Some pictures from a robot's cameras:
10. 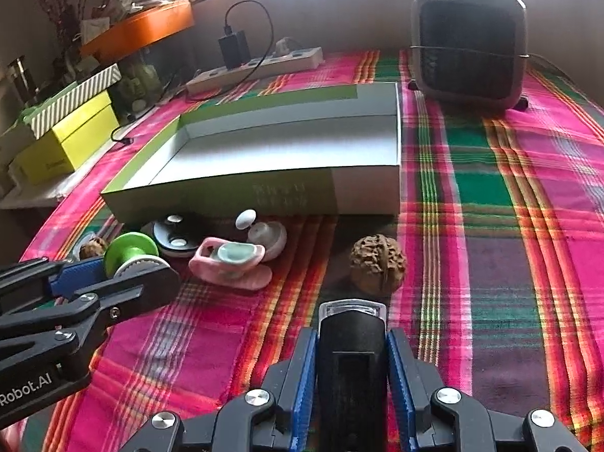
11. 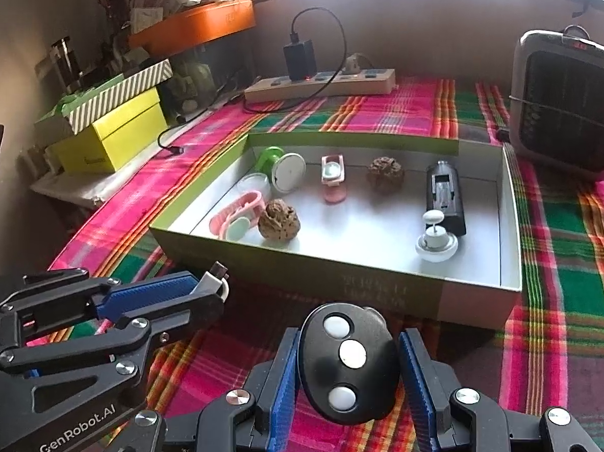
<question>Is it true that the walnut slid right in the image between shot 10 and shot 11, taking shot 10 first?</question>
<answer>no</answer>
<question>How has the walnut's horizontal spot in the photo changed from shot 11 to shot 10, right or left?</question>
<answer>right</answer>
